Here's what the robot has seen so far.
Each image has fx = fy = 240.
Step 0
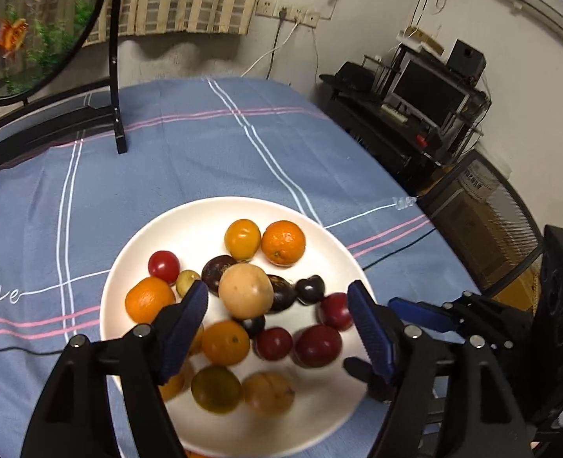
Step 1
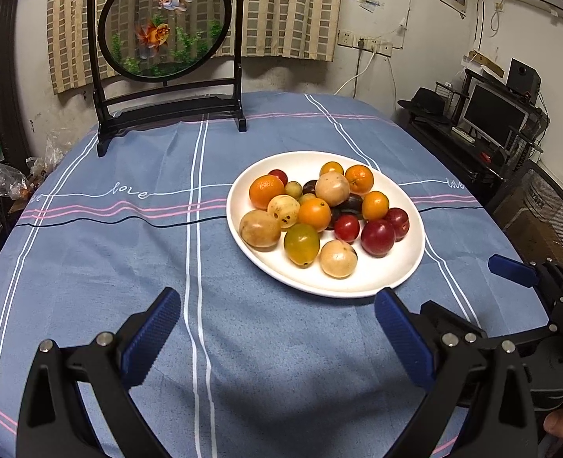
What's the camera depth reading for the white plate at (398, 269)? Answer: about 24.9 cm
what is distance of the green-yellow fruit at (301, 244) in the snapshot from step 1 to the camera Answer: about 24.2 cm
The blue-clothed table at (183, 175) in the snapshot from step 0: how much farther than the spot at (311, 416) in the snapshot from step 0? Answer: about 14.1 cm
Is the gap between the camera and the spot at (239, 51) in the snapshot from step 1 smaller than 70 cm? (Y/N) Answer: Y
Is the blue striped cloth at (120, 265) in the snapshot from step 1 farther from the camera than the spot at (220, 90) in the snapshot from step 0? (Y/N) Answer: N
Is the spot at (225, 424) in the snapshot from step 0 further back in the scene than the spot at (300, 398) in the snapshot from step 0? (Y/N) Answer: N
